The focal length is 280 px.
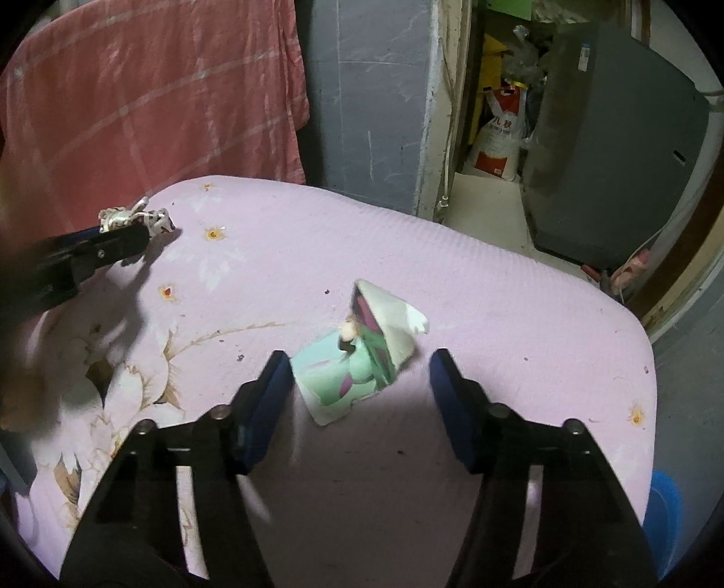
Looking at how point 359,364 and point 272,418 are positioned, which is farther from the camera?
point 359,364

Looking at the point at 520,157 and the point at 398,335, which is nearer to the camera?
the point at 398,335

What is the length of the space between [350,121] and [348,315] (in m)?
0.46

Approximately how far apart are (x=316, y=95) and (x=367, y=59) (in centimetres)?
12.7

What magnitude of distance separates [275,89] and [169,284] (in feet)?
1.12

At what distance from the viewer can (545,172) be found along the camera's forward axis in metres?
0.78

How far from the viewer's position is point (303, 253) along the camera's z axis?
0.15 meters

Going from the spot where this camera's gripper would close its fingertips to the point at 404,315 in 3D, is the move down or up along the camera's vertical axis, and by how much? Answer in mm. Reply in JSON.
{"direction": "up", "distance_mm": 26}

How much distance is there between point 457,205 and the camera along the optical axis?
1029 mm

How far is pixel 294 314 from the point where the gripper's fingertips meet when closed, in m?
0.04

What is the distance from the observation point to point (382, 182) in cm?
54.2

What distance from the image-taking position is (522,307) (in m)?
0.13

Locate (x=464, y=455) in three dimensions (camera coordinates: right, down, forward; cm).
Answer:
(3.2, 5.0, 6.7)

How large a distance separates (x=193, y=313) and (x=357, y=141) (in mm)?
474

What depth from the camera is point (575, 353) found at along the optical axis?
10.4 centimetres

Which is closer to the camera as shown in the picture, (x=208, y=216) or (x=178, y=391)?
(x=178, y=391)

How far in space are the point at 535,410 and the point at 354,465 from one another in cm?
7.8

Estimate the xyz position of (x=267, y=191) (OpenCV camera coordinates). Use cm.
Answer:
(-6.6, -7.2, 19.1)

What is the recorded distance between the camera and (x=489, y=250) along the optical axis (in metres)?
0.16

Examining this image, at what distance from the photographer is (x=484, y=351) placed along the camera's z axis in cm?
11.3

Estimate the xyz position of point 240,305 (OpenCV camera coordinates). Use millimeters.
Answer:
(-60, 9, 134)

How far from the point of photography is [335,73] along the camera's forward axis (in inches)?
15.20

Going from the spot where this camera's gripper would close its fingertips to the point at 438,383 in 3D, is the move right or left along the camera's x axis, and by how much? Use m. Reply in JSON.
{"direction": "right", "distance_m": 0.030}

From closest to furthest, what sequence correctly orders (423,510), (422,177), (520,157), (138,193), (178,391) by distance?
1. (423,510)
2. (178,391)
3. (138,193)
4. (422,177)
5. (520,157)

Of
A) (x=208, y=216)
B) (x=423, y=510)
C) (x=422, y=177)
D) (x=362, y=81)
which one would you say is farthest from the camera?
(x=422, y=177)

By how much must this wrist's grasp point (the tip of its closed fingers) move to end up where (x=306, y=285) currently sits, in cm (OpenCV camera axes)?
(-2.7, -3.8, 1.2)

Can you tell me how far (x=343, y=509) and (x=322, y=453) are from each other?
0.02m
